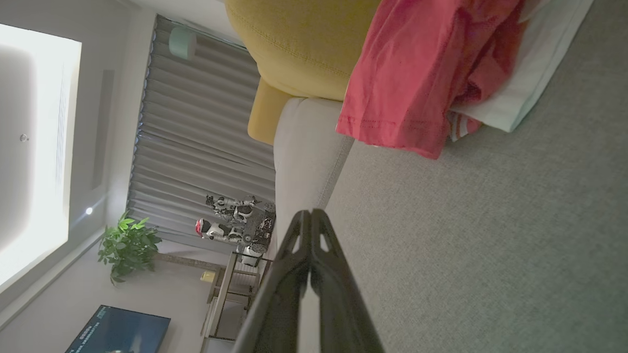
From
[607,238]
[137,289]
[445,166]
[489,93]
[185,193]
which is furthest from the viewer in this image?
[185,193]

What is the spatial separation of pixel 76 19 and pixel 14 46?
0.692 m

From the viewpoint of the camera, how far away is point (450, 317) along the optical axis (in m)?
0.163

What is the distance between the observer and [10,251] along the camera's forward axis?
7.426 feet

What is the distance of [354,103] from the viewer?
0.873 feet

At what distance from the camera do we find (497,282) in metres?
0.145

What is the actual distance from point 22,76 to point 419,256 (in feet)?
10.367

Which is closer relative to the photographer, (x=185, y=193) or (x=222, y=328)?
(x=222, y=328)

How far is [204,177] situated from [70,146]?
5.188 ft

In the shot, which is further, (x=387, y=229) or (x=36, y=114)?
(x=36, y=114)

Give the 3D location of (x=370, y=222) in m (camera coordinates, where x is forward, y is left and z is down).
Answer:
(0.285, -0.060, 0.049)

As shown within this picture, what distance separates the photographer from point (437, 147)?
188 mm

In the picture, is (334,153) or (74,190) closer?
(334,153)

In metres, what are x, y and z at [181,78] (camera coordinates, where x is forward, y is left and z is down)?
(3.522, 1.717, -1.273)

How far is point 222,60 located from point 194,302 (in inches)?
120.53

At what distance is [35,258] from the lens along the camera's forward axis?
2.503 meters

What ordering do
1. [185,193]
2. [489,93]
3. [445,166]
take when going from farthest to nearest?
[185,193], [445,166], [489,93]

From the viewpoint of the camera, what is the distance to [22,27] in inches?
77.77

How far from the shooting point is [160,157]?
3737 mm

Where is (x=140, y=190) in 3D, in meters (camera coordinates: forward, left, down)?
(3.823, 2.533, 0.201)

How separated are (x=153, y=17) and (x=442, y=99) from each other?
396.8 cm

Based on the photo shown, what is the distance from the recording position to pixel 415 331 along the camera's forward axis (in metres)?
0.184

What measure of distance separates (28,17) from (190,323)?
311.5cm
